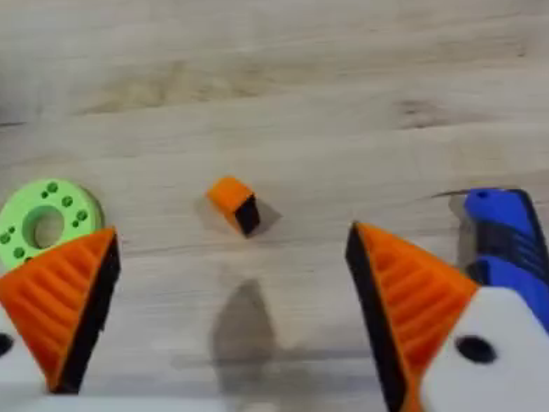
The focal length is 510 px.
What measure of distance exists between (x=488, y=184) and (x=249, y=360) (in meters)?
0.23

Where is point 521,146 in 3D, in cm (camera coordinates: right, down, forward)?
(19.6, -4.8, 43.5)

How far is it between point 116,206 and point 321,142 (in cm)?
18.4

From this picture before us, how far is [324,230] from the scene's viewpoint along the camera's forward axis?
42.2cm

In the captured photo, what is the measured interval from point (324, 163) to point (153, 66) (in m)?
0.18

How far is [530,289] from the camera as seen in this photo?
36.8 centimetres

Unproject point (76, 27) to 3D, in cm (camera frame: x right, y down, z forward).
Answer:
(-19.4, -17.5, 48.5)

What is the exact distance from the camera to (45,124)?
0.46 metres

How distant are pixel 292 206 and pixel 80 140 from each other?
7.92 inches

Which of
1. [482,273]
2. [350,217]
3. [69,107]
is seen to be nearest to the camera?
[482,273]

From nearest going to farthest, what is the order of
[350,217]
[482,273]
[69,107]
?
[482,273] → [350,217] → [69,107]

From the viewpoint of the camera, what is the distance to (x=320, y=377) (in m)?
0.39

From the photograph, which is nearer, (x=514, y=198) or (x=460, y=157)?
(x=514, y=198)

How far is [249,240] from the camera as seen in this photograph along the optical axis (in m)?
0.42

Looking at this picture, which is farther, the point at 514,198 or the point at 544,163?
the point at 544,163

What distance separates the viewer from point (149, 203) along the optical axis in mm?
433

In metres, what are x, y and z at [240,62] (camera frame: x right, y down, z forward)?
(-0.032, -0.130, 0.466)

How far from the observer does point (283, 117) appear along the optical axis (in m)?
0.45

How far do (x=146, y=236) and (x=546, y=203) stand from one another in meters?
0.32

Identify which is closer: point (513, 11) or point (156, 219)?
point (156, 219)

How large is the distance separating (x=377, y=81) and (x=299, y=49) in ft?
0.25

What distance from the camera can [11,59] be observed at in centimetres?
47.8

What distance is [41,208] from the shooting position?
1.365 feet
